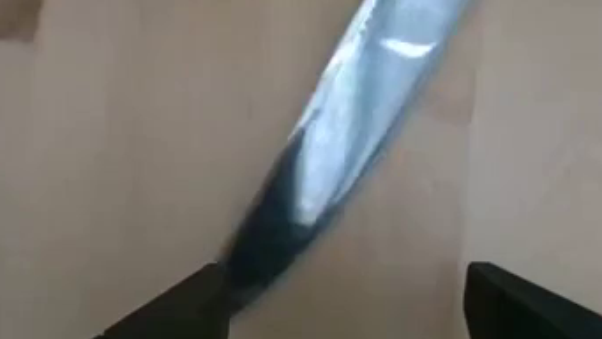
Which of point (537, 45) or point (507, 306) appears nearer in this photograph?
point (507, 306)

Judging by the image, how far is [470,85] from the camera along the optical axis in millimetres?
118

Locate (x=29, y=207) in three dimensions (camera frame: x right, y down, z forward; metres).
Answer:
(-0.055, 0.008, 0.114)

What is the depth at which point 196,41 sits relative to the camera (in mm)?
119

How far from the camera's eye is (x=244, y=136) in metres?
0.116

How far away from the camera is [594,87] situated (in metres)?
0.118

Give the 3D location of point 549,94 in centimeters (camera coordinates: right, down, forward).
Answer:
(5.1, -1.5, 11.8)

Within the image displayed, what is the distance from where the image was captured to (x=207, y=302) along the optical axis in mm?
86

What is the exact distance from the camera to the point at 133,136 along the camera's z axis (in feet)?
0.380

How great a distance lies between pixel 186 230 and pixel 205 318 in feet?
0.101

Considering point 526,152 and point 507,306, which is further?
point 526,152

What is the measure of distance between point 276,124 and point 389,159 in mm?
24

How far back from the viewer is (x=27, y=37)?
0.119 m

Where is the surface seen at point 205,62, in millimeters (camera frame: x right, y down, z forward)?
(-20, -22, 118)

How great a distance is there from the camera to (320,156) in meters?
0.116

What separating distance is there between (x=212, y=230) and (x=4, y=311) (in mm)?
44

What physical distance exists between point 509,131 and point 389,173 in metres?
0.026

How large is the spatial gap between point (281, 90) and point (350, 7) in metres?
0.023

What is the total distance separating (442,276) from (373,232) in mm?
16

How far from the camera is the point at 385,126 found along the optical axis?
117mm
